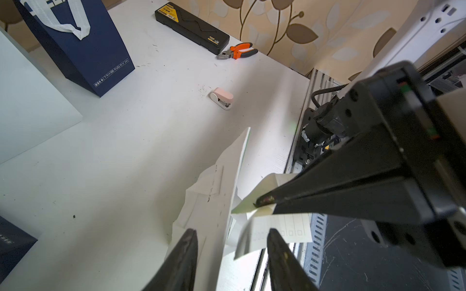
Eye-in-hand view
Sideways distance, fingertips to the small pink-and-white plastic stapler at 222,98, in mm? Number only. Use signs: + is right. -27
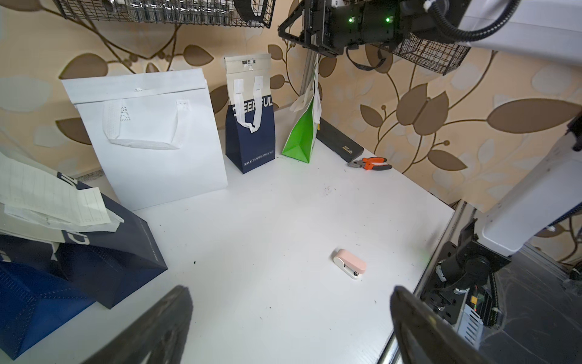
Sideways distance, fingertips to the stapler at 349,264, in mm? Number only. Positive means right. 125
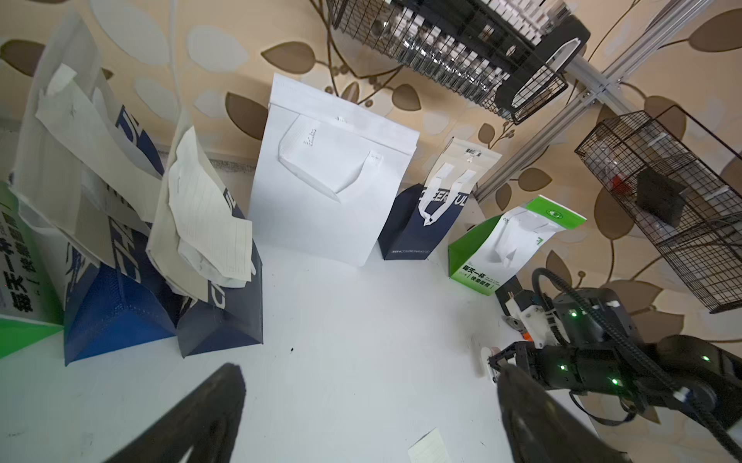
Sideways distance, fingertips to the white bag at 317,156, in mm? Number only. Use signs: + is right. -80
